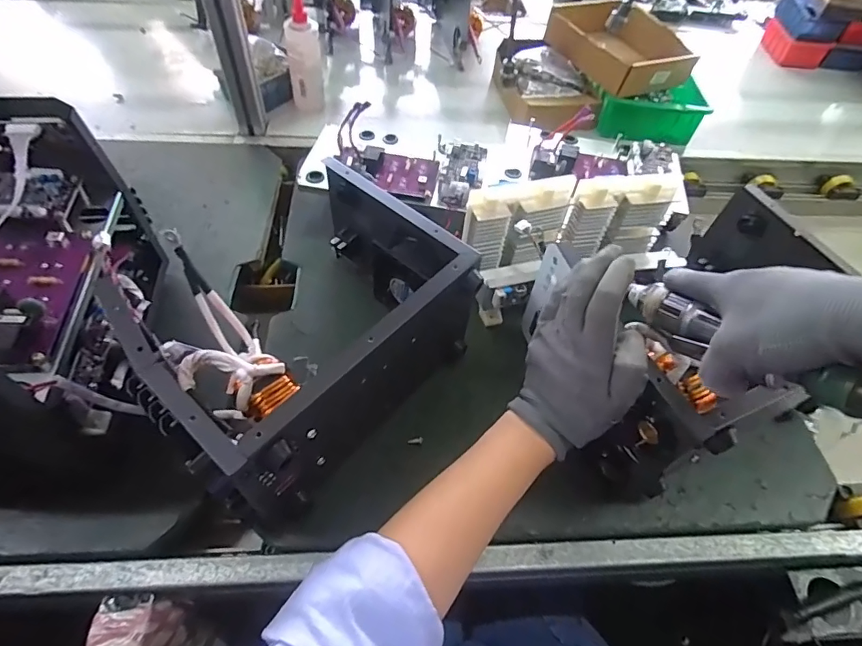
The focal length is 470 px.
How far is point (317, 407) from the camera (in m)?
0.367
